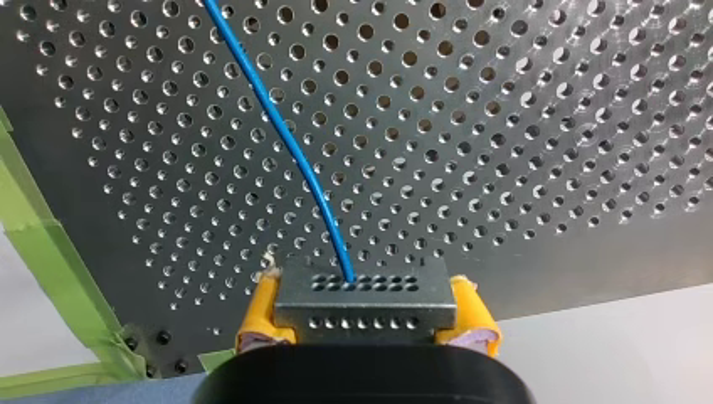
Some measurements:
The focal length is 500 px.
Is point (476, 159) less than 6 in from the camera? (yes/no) No
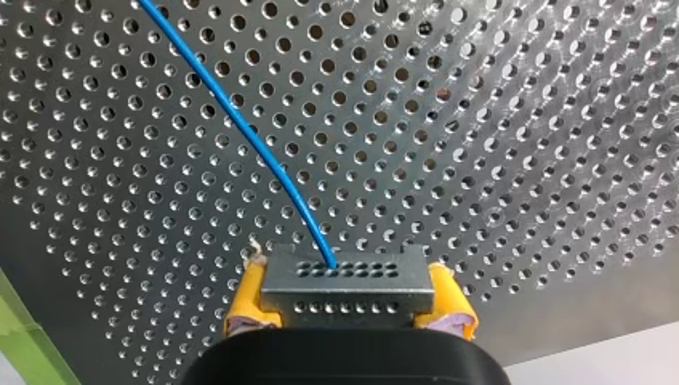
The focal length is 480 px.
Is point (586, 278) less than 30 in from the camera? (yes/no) Yes
